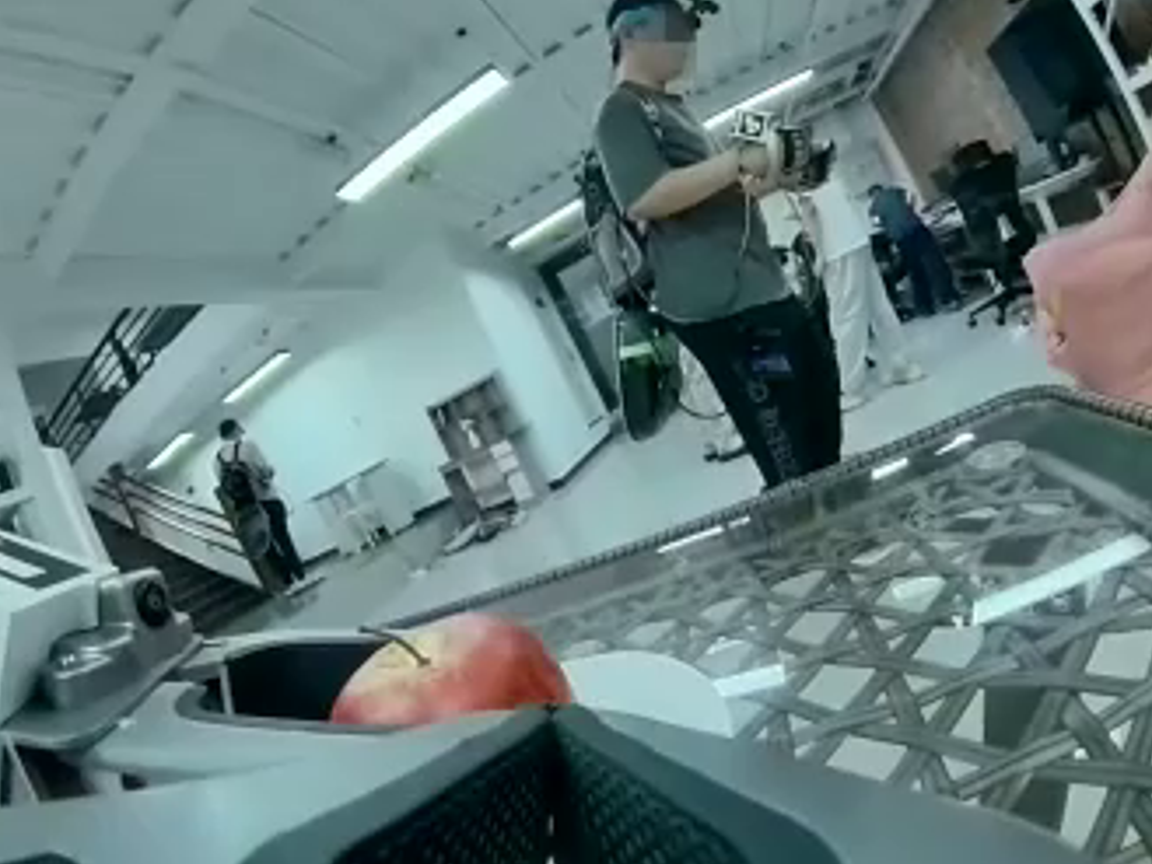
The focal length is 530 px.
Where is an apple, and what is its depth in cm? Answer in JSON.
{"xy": [446, 676], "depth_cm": 14.8}
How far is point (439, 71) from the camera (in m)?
2.781
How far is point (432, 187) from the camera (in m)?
4.007
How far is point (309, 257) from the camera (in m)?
4.009
